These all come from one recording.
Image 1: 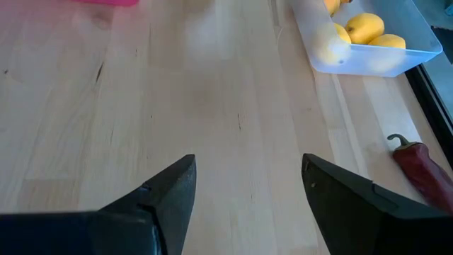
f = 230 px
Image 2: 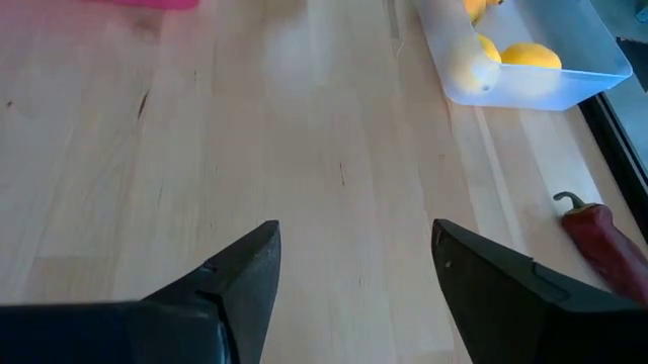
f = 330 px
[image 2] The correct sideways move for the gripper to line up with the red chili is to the right.
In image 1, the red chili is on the right.
